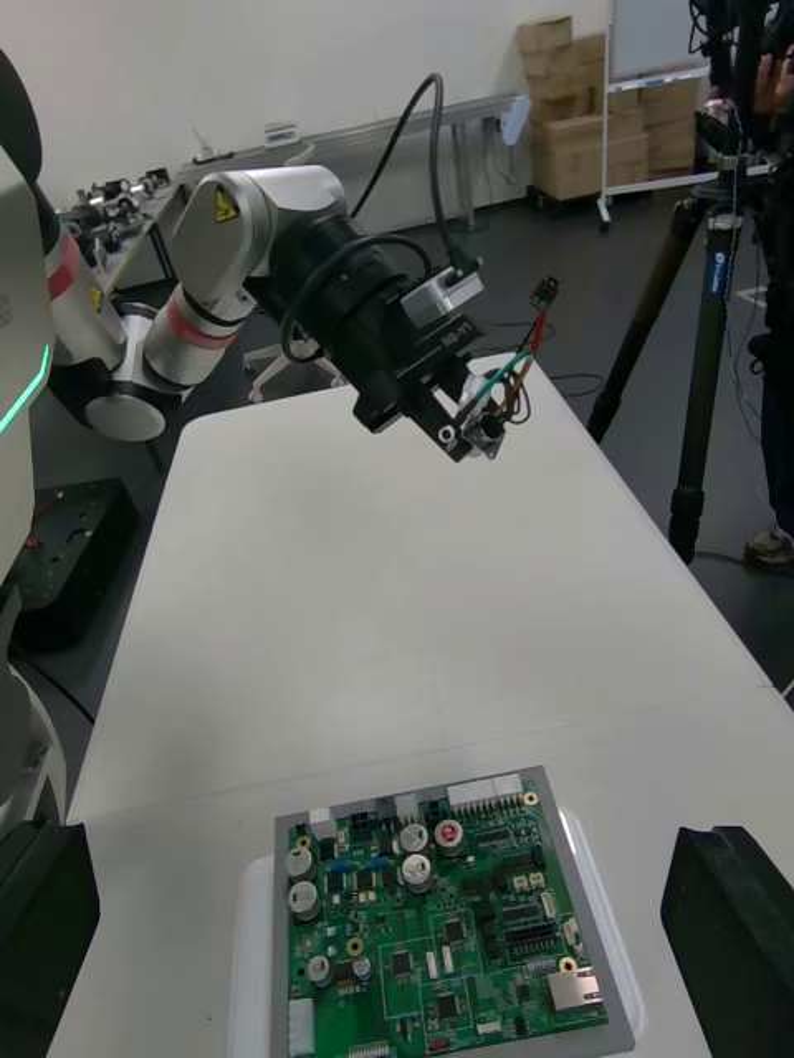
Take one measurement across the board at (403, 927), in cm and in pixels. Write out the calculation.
Physical span ≈ 17.1 cm
Edges: (286, 948), (570, 898)
Span in the image = √((570 - 286)² + (948 - 898)²) = 288 px
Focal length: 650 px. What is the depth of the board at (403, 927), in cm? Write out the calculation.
Depth = focal length × physical span / span in the image = 650 × 17.1 / 288 = 38.6 cm
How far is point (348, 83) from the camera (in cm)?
438.4
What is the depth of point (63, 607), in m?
1.90
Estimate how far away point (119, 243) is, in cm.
310.0
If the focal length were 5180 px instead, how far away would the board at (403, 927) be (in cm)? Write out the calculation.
Depth = focal length × physical span / span in the image = 5180 × 17.1 / 288 = 307.6 cm
